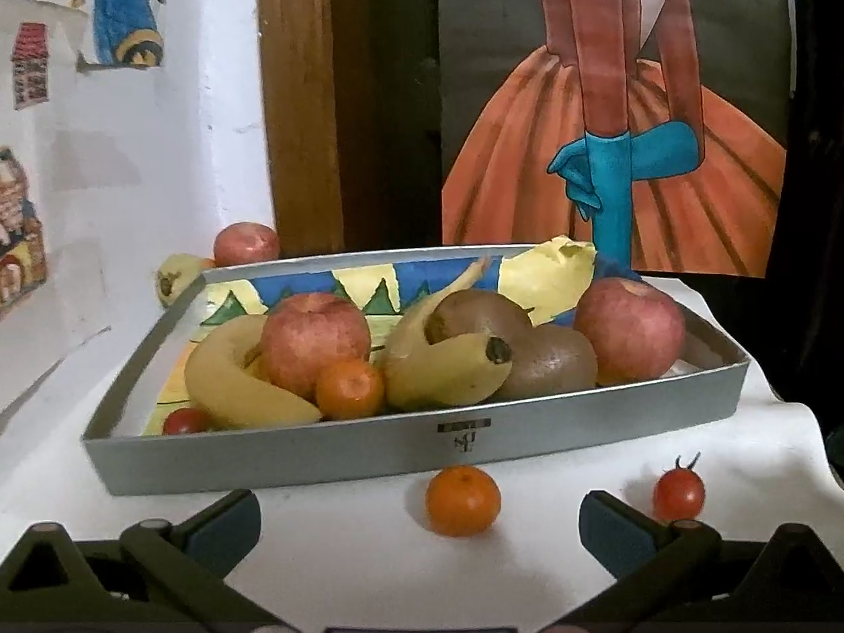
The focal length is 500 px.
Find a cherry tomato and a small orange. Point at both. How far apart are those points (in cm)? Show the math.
Cherry tomato: pixel (678, 490), depth ≈ 19.0 cm
Small orange: pixel (461, 494), depth ≈ 19.3 cm
Gap across the image ≈ 9.5 cm
Depth gap = 19.3 - 19.0 = 0.3 cm
Distance = √(gap across the image² + depth gap²) = √(9.5² + 0.3²) = 9.5 cm
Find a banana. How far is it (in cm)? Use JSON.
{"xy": [219, 382], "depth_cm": 25.6}
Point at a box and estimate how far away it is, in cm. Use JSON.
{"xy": [701, 390], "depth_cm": 23.1}
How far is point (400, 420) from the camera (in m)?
0.208
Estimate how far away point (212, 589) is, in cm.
7.2
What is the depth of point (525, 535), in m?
0.198
